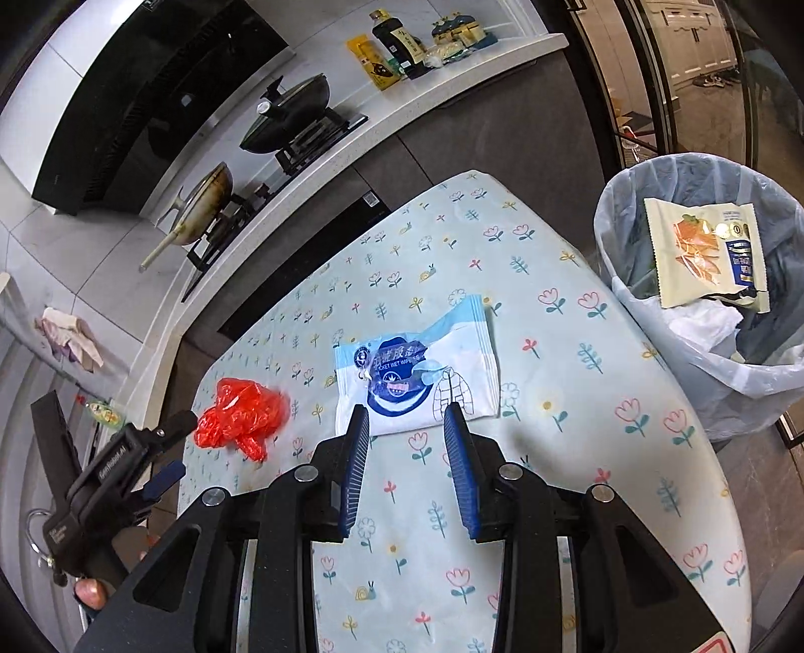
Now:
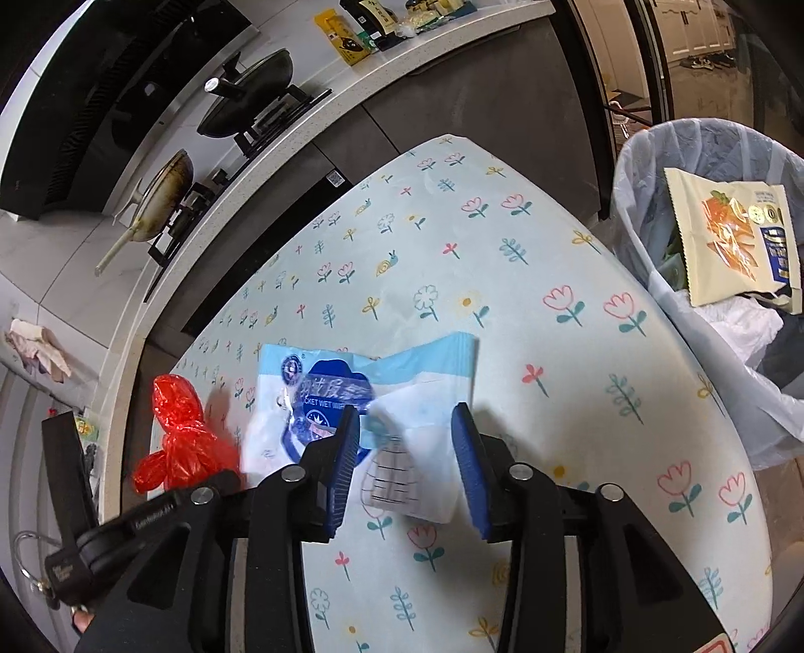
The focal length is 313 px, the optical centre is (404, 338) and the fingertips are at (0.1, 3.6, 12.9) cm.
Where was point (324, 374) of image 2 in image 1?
[389, 348]
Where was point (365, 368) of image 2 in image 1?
[417, 338]
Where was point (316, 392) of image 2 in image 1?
[387, 359]
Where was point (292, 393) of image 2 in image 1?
[367, 371]
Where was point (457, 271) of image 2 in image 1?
[479, 279]
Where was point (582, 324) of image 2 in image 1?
[563, 313]
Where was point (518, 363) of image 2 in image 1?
[519, 338]
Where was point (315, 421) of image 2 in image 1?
[390, 380]
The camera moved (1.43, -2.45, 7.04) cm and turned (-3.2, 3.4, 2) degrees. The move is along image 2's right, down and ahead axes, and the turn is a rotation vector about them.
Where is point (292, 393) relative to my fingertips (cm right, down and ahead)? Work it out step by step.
Match in image 1: (367, 371)
Lens distortion: too large to triangulate
Estimated depth: about 16.7 cm
Right of the camera: about -6.3 cm
Down from the camera: about 3.1 cm
From the fingertips = (right, down, depth) - fingertips = (-6.3, 3.1, 16.7) - (0.1, 3.6, 12.9) = (-6.4, -0.5, 3.8) cm
Between the fingers? no
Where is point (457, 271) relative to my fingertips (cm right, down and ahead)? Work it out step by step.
Match in image 1: (479, 279)
Lens distortion: small
Without the rotation = (479, 279) rotated by (3.2, -3.4, -2) degrees = (458, 259)
Shift in y = 259 - 271 = -12 px
Pixels from centre = 259 - 338 = -79 px
Depth = (focal length * move down - pixels from centre * move ahead) / shift = (313 * (-2.45) - (-79) * 7.04) / (-12) = (-766.85 - (-556.16)) / (-12) = -210.69 / (-12) = 17.6 cm
Right of the camera = (x - centre x) * depth / focal length = (457 - 404) * 17.6 / 313 = 3.0 cm
Down from the camera = (y - centre y) * depth / focal length = (271 - 338) * 17.6 / 313 = -3.8 cm
From the fingertips = (right, down, depth) - fingertips = (3.0, -3.8, 17.6) - (0.1, 3.6, 12.9) = (2.9, -7.4, 4.7) cm
Between the fingers? no
